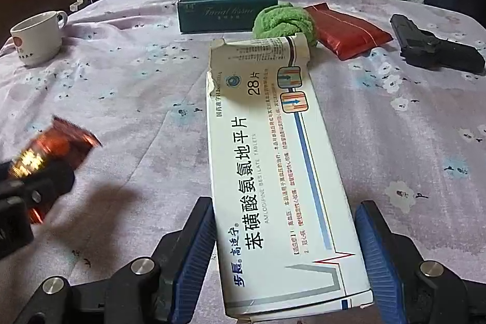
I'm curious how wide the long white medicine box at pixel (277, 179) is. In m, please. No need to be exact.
Just about 0.05 metres.
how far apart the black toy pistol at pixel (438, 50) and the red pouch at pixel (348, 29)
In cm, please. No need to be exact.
My estimate is 12 centimetres.
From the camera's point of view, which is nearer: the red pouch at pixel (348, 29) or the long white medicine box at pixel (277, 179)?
The long white medicine box is closer.
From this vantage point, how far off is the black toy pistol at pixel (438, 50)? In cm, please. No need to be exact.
Looks like 36 centimetres.
